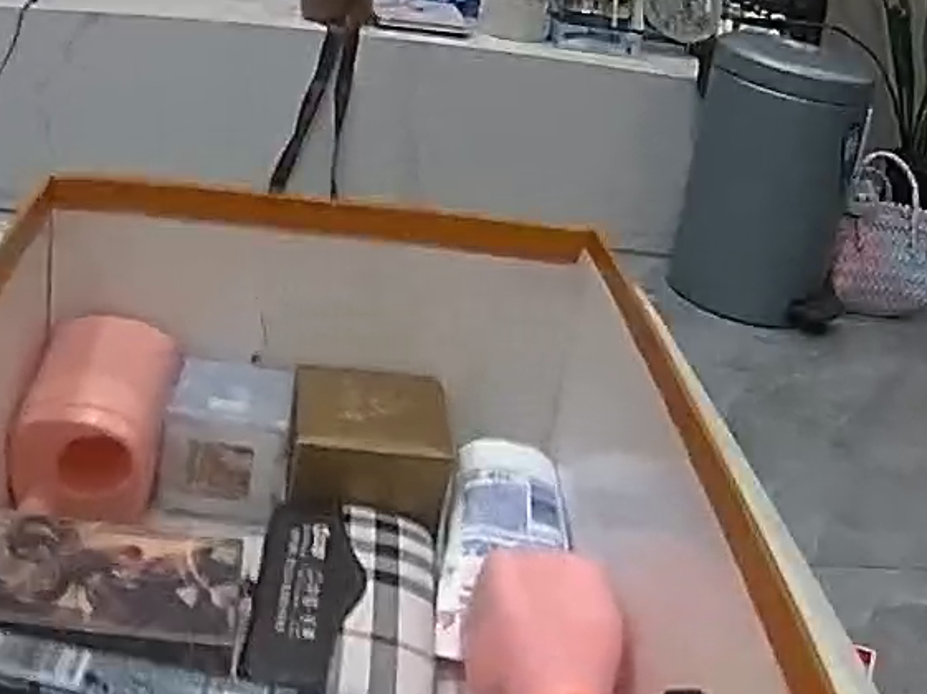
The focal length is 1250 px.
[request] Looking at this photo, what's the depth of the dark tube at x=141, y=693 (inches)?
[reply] Approx. 13.4 inches.
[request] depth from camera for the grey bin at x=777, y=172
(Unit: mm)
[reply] Approx. 1659 millimetres.
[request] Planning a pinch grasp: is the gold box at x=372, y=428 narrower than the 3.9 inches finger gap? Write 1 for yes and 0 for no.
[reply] 1
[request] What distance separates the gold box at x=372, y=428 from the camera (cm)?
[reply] Approx. 45.9 centimetres.
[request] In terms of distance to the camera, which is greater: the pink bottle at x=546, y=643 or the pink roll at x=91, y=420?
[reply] The pink roll.
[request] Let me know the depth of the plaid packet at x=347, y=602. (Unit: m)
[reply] Approx. 0.401 metres.
